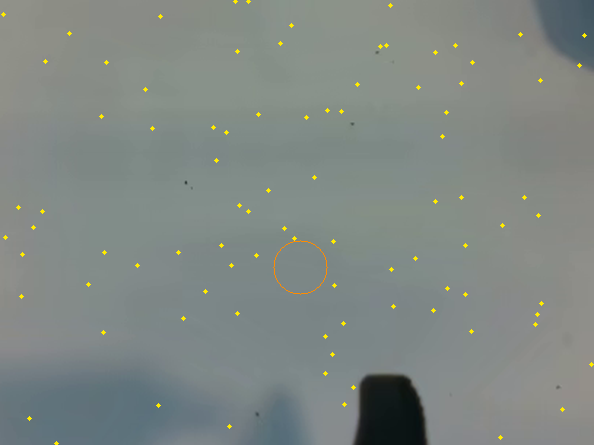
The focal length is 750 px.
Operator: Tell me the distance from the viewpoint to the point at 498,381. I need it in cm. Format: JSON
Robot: {"result_cm": 23.3}
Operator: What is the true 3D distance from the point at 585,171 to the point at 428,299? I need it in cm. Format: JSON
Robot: {"result_cm": 7.5}
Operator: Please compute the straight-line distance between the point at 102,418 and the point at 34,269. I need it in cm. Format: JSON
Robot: {"result_cm": 5.3}
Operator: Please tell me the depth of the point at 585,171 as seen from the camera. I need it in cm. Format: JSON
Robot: {"result_cm": 26.4}
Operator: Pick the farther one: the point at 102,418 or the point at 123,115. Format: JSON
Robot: {"result": "point at 123,115"}
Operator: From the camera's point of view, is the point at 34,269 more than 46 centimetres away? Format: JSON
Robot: {"result": false}
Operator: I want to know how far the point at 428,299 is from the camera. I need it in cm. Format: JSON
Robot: {"result_cm": 24.3}
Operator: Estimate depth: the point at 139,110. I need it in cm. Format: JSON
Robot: {"result_cm": 26.6}
